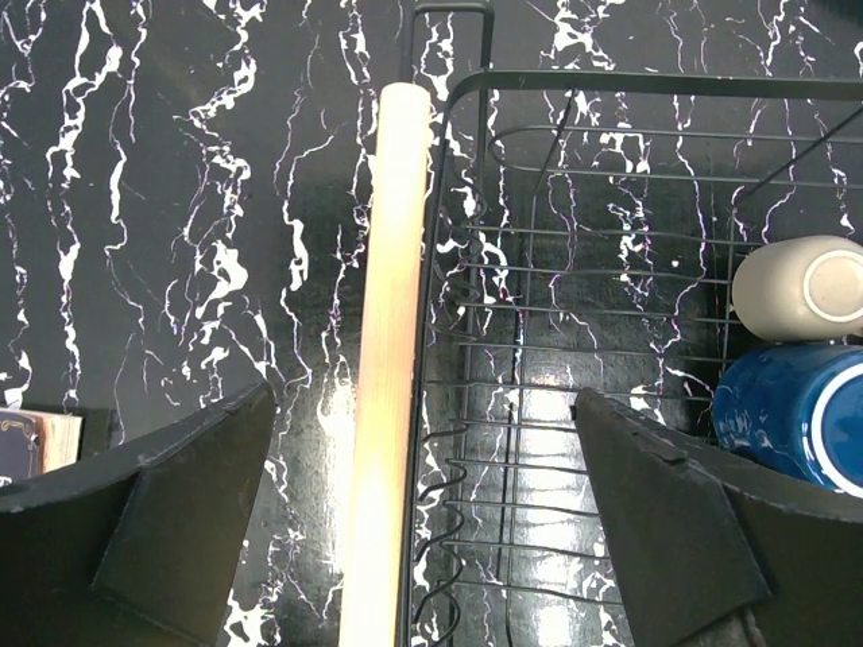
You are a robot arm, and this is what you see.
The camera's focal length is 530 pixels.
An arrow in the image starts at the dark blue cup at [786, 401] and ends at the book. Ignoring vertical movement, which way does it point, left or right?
left

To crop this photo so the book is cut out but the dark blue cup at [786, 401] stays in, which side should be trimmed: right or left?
left

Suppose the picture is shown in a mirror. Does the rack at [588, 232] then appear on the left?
yes

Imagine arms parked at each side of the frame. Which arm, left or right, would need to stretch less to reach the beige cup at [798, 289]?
right

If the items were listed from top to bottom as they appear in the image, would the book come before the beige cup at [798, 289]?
no

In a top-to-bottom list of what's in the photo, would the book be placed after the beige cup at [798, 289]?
yes

